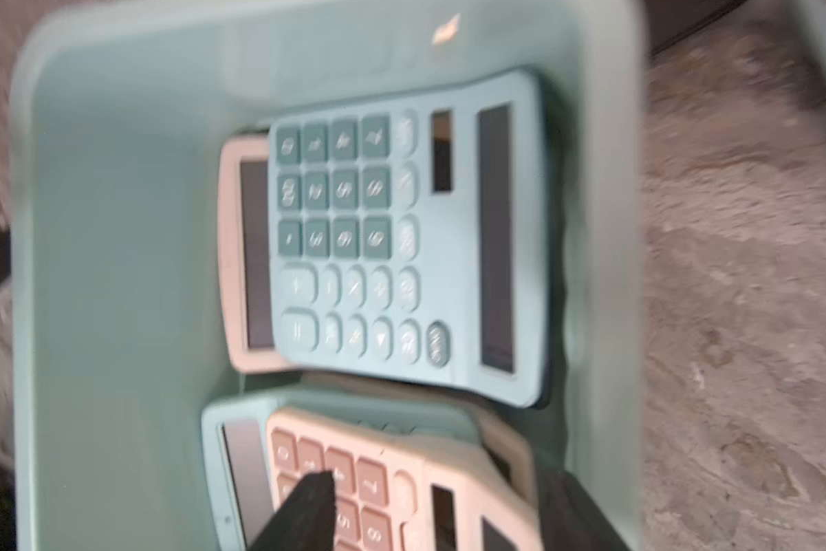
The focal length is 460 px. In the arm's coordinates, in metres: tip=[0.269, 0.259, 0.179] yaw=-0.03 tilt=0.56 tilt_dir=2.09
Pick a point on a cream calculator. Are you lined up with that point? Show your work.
Cream calculator: pixel (244, 254)
Where the gripper would land: (516, 371)
Error right in the image: about -0.136 m
Error up in the image: about 0.041 m
Image right, in the arm's axes = (cos(yaw), sin(yaw)) = (cos(-0.03), sin(-0.03)) = (1.000, -0.030)
Image up, in the arm's axes = (-sin(yaw), cos(yaw)) = (0.030, 1.000)
Move = error right * image right + error up * image up = -0.136 * (1.000, -0.030) + 0.041 * (0.030, 1.000) = (-0.135, 0.045) m
Goal = tip + move = (0.269, 0.259) + (-0.135, 0.045) = (0.134, 0.304) m
Distance to move = sqrt((-0.135)^2 + 0.045^2) = 0.142 m
Lined up (within 0.02 m)? 0.142 >= 0.02, so no
